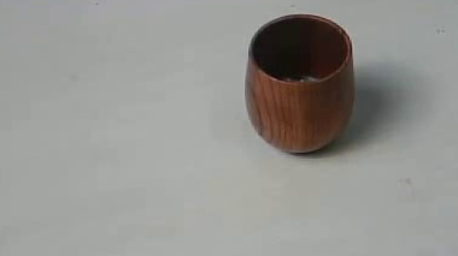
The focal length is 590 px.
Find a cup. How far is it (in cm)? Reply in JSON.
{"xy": [289, 69], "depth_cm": 42.6}
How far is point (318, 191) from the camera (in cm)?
41.0
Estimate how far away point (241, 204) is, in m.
0.405
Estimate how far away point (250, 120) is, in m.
0.418
